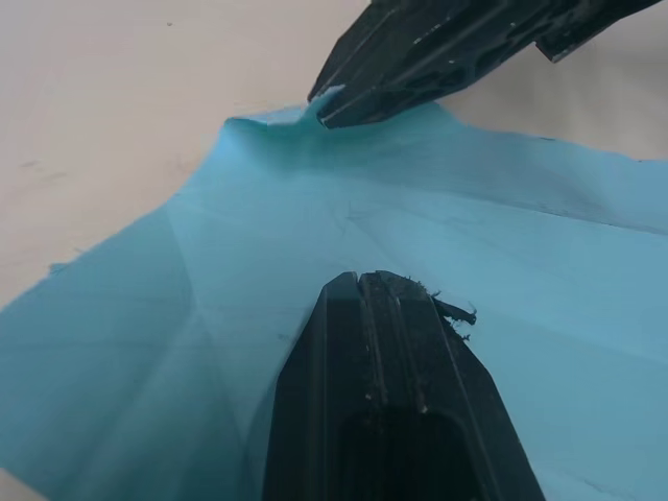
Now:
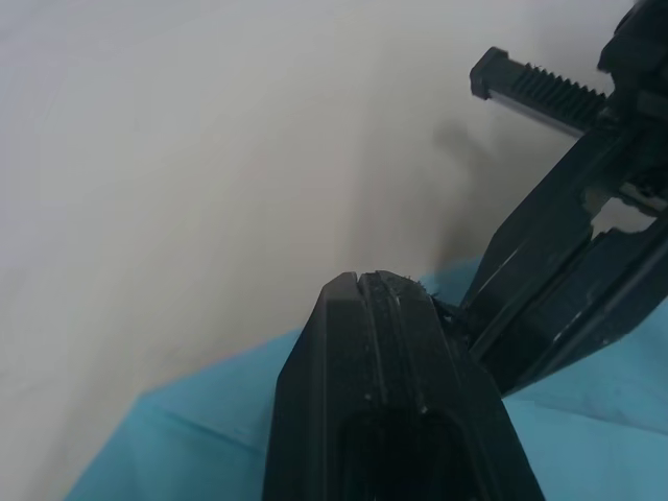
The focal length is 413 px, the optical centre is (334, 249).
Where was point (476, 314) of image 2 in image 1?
moved
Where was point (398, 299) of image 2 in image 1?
on the gripper
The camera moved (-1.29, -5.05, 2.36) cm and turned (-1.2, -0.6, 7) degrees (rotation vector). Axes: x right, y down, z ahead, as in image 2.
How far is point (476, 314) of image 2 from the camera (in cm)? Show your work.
Same point in image 1: it moved, so can't triangulate
Estimated depth ~ 8.3 cm
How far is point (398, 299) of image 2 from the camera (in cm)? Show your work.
Same point in image 1: it moves with the camera, so can't triangulate
Estimated depth ~ 7.2 cm
